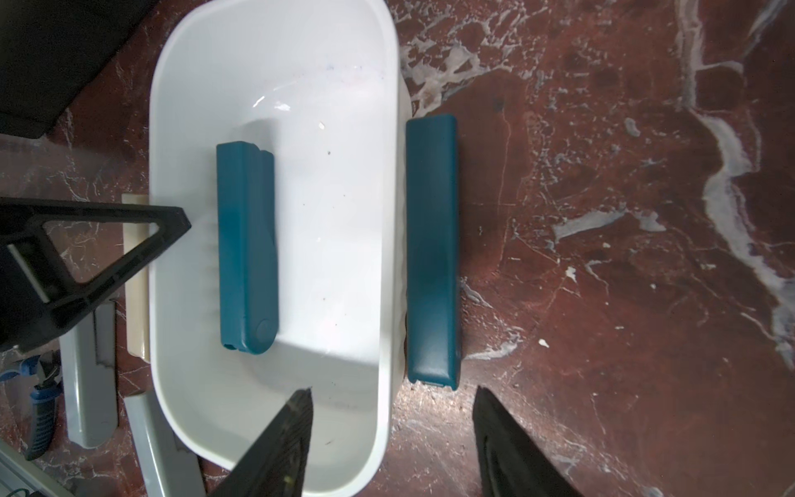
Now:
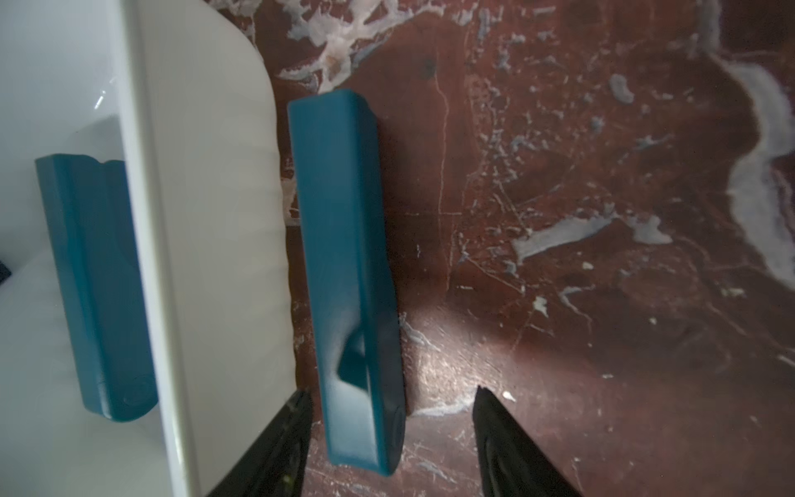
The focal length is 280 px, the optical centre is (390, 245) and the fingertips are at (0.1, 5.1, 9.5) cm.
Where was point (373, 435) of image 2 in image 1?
[446, 363]
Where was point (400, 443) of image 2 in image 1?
[458, 376]
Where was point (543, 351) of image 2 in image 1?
[571, 308]
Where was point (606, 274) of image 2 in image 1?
[619, 251]
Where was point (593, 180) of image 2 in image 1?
[611, 186]
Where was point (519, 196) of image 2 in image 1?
[558, 194]
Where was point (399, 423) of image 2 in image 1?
[458, 361]
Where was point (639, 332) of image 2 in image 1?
[643, 294]
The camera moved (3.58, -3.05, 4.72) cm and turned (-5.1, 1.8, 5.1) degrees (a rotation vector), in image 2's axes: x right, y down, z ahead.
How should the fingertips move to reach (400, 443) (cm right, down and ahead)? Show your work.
In image 1: (458, 376)
Lens distortion: small
Without the rotation = (458, 376) rotated by (5.1, -1.8, -5.1) degrees = (456, 340)
Disparity in y = 340 − 443 = -103 px
Pixels from centre = 340 − 245 = 95 px
Depth = (focal length × move down − pixels from centre × move ahead) / disparity = (280 × (-3.05) − 95 × 4.72) / (-103) = (-854 − 448.4) / (-103) = -1302.4 / (-103) = 12.6 cm
Right of the camera ≈ 0.4 cm
Down from the camera ≈ 8.4 cm
From the fingertips = (right, down, depth) − fingertips = (0.4, 8.4, 12.6) − (0.1, 5.1, 9.5) = (0.3, 3.3, 3.1) cm
Would the fingertips close on that exact spot? no
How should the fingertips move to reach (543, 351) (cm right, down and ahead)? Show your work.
In image 1: (571, 308)
Lens distortion: small
Without the rotation = (571, 308) rotated by (5.1, -1.8, -5.1) degrees = (560, 266)
Disparity in y = 266 − 351 = -85 px
Pixels from centre = 266 − 245 = 21 px
Depth = (focal length × move down − pixels from centre × move ahead) / disparity = (280 × (-3.05) − 21 × 4.72) / (-85) = (-854 − 99.12) / (-85) = -953.12 / (-85) = 11.2 cm
Right of the camera ≈ 6.1 cm
Down from the camera ≈ 4.0 cm
From the fingertips = (right, down, depth) − fingertips = (6.1, 4.0, 11.2) − (0.1, 5.1, 9.5) = (6.0, -1.1, 1.7) cm
Would the fingertips close on that exact spot? no
